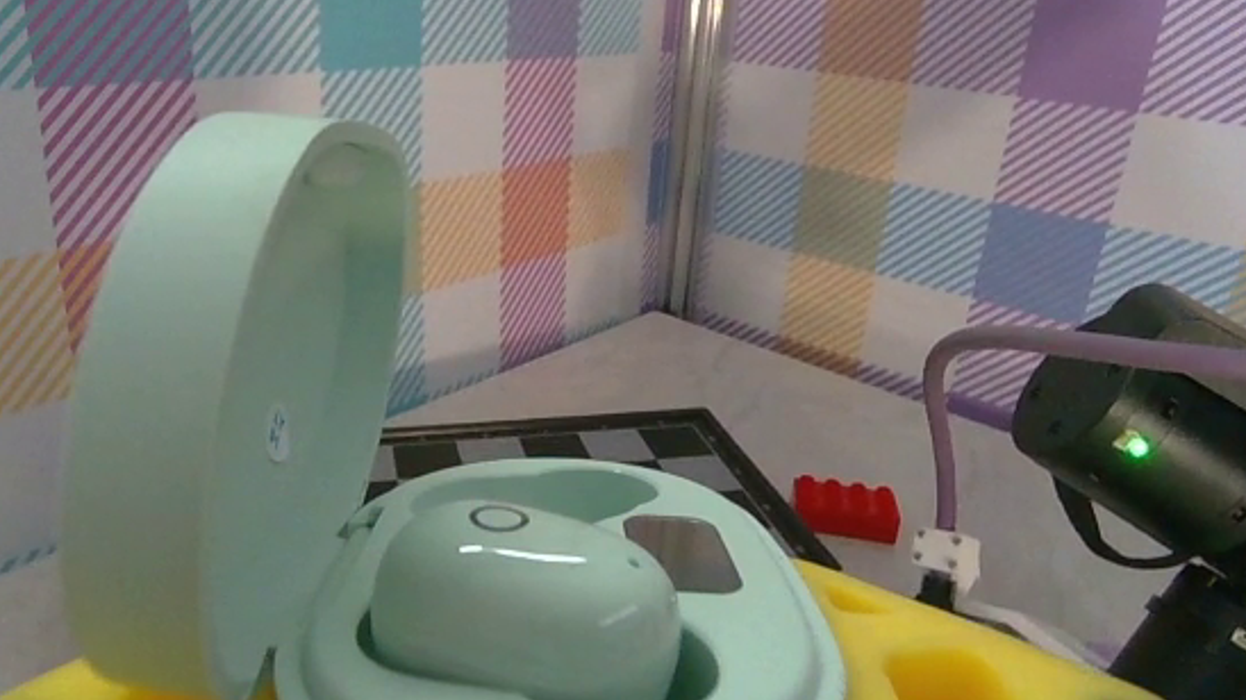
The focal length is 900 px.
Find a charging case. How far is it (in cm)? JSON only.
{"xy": [185, 476], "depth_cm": 5.1}
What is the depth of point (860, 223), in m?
0.834
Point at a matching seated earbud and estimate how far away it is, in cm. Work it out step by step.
Pixel: (537, 605)
Endpoints: (378, 568), (678, 643)
Apparent size = sqrt((678 - 378)^2 + (643 - 568)^2) = 309 px
True size ≈ 2.2 cm
Depth = focal length * true size / apparent size = 900 * 2.2 / 309 = 6.4 cm
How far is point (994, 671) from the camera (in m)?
0.067
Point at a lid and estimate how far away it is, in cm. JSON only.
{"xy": [226, 351], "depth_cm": 5.1}
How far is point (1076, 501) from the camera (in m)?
0.312
